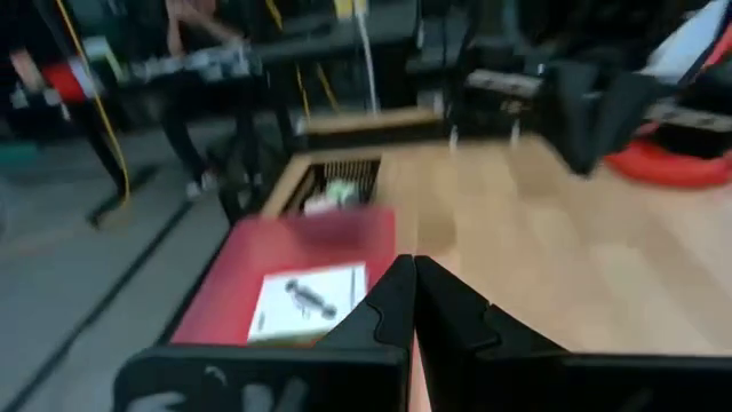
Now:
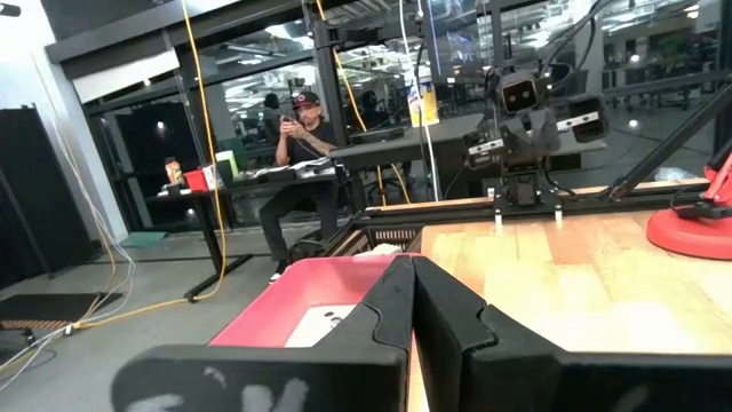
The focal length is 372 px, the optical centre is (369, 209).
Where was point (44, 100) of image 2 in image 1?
out of view
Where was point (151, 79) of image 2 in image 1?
out of view
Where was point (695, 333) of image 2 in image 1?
[669, 280]
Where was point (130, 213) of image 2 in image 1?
out of view
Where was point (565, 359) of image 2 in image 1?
on the gripper
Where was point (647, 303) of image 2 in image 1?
[620, 246]
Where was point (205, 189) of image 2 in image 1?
[82, 97]
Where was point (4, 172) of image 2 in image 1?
out of view
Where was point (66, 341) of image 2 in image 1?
out of view
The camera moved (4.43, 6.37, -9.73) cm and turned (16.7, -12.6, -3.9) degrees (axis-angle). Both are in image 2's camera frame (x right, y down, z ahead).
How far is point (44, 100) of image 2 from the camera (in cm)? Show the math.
In image 1: out of view, so can't triangulate
Depth ~ 357.7 cm
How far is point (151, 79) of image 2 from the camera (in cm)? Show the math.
In image 1: out of view, so can't triangulate
Depth ~ 358.1 cm
